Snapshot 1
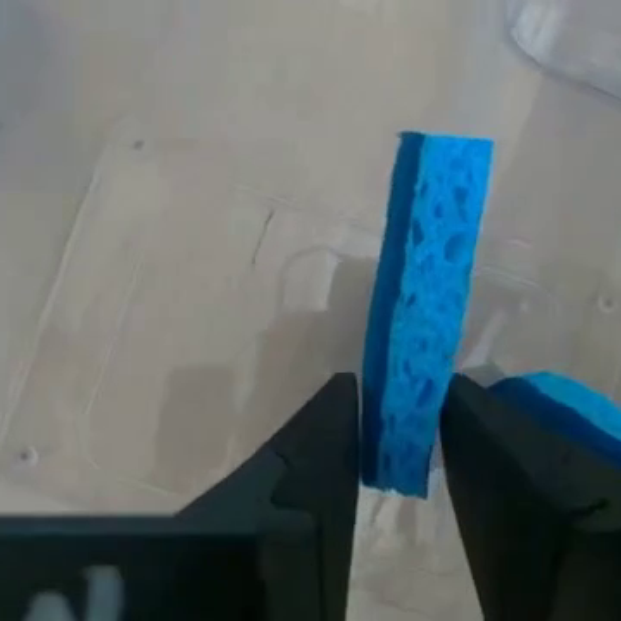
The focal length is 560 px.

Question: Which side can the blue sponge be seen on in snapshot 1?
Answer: Right

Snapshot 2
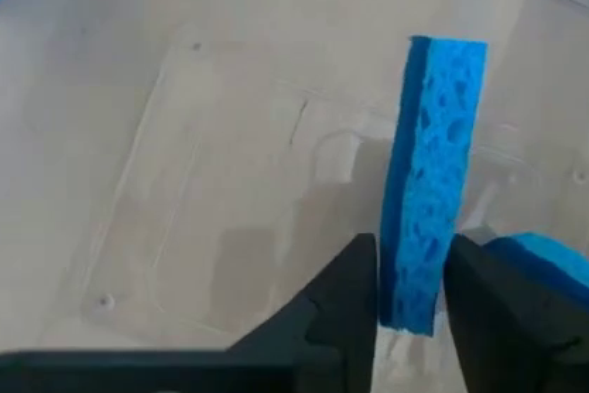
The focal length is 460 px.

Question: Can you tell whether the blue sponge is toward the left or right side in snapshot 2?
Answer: Right

